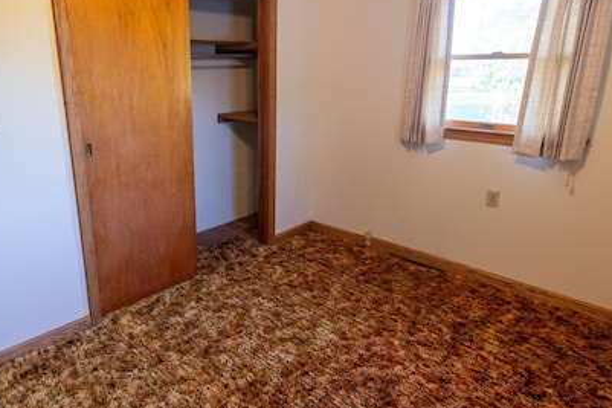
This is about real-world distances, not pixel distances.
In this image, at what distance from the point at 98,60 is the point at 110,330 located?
4.99 ft

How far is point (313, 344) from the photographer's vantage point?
2287 millimetres

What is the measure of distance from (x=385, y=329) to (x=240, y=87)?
7.94 ft

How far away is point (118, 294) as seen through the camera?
2479 millimetres

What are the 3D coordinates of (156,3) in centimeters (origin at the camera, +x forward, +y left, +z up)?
(226, 88, 117)

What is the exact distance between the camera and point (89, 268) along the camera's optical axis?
227cm

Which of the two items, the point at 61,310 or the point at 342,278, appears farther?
the point at 342,278

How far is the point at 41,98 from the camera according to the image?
189 cm

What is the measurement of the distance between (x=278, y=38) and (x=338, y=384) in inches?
95.6

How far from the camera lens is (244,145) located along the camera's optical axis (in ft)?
12.7

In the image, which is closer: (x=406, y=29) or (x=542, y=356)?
(x=542, y=356)

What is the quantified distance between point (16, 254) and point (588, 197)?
320 centimetres

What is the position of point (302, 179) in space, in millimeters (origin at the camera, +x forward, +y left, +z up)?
(3745, 45, 231)

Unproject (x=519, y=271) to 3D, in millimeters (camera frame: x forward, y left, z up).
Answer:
(2921, -1418, -442)

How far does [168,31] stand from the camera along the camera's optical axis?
2356 millimetres

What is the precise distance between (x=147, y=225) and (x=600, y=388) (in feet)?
8.31

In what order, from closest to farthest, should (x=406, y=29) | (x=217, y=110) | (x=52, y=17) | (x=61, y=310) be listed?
1. (x=52, y=17)
2. (x=61, y=310)
3. (x=406, y=29)
4. (x=217, y=110)

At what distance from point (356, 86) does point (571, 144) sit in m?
1.53

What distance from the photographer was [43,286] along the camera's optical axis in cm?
210

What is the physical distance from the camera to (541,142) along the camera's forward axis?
8.42ft

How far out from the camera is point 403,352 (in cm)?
227

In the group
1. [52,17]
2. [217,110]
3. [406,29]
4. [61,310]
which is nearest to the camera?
[52,17]
